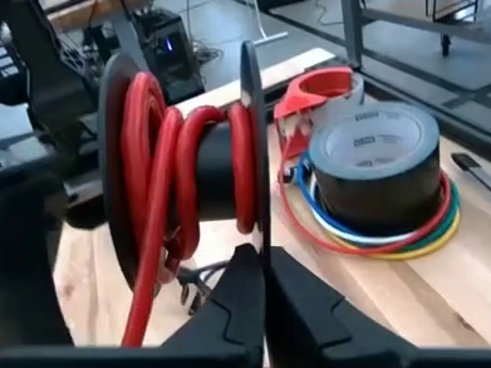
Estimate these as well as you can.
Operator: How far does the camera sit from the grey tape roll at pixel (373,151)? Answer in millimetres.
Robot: ~351 millimetres
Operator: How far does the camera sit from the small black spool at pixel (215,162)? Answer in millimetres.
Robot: ~102 millimetres
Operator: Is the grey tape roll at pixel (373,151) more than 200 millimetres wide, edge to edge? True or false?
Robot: False
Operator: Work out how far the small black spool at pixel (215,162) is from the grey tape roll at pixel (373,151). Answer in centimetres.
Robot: ~28.3 centimetres
